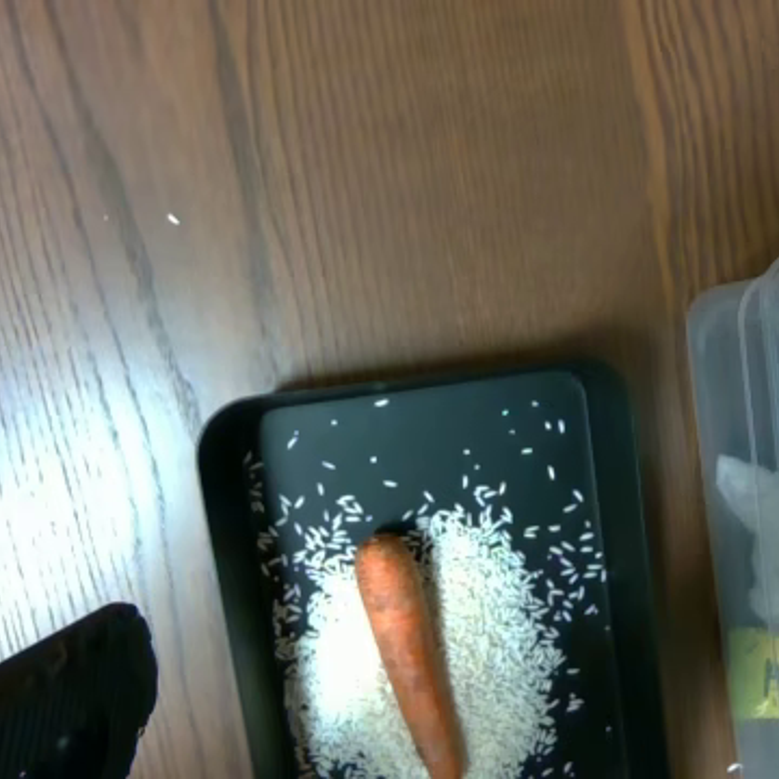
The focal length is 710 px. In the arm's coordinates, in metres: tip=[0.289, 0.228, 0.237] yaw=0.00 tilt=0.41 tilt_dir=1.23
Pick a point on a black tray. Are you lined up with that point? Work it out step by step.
Black tray: pixel (228, 539)
Spot straight below the gripper: (396, 423)
Gap right in the image: about -0.077 m
Gap up in the image: about -0.052 m
Image right, in the arm's axes = (cos(yaw), sin(yaw)) = (cos(0.00), sin(0.00)) = (1.000, 0.000)
Image up, in the arm's axes = (-sin(yaw), cos(yaw)) = (0.000, 1.000)
Move = gap right * image right + gap up * image up = -0.077 * (1.000, 0.000) + (-0.052) * (0.000, 1.000) = (-0.077, -0.052) m
New position = tip + move = (0.289, 0.228) + (-0.077, -0.052) = (0.212, 0.176) m
Distance to move = sqrt((-0.077)^2 + (-0.052)^2) = 0.093 m
Lined up (within 0.02 m)? 0.093 >= 0.02, so no
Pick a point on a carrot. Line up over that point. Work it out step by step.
Carrot: pixel (405, 648)
Spot straight below the gripper: (396, 423)
Gap right in the image: about 0.003 m
Gap up in the image: about -0.101 m
Image right, in the arm's axes = (cos(yaw), sin(yaw)) = (cos(0.00), sin(0.00)) = (1.000, 0.000)
Image up, in the arm's axes = (-sin(yaw), cos(yaw)) = (0.000, 1.000)
Move = gap right * image right + gap up * image up = 0.003 * (1.000, 0.000) + (-0.101) * (0.000, 1.000) = (0.003, -0.101) m
New position = tip + move = (0.289, 0.228) + (0.003, -0.101) = (0.292, 0.127) m
Distance to move = sqrt(0.003^2 + (-0.101)^2) = 0.101 m
Lined up to begin with (within 0.02 m)? 0.101 >= 0.02, so no
